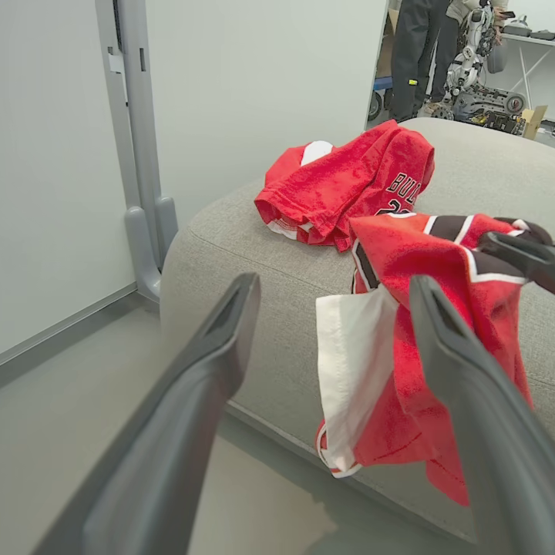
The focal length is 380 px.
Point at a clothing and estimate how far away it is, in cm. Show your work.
Pixel: (362, 178)
Opposite edges: (261, 215), (433, 168)
Size in pixels = sqrt((433 - 261)**2 + (215 - 168)**2) = 178 px
Physical size ~ 19.8 cm
Distance = focal length * physical size / size in pixels = 380 * 19.8 / 178 = 42.3 cm
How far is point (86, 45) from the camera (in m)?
0.517
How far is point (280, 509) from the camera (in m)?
0.503
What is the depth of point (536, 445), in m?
0.061
